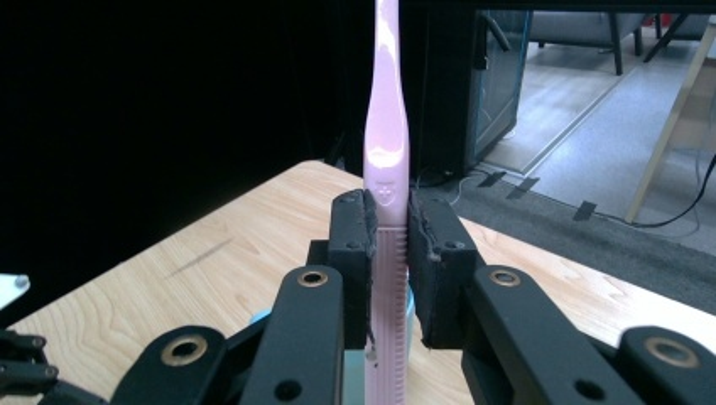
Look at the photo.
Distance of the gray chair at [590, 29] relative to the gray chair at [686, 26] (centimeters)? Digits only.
94.3

